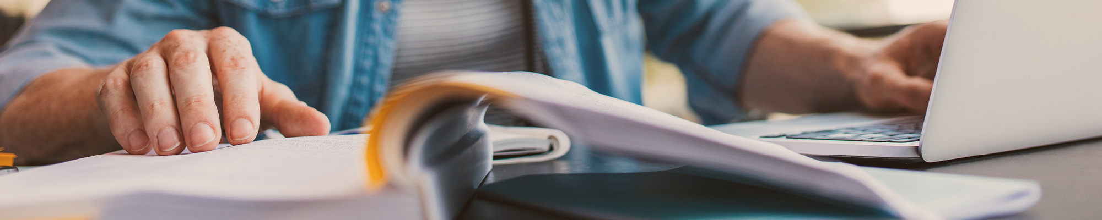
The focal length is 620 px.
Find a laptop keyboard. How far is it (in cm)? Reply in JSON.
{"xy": [865, 133], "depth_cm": 39.6}
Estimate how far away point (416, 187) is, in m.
0.21
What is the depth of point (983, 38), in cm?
31.4
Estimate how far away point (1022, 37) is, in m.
0.33
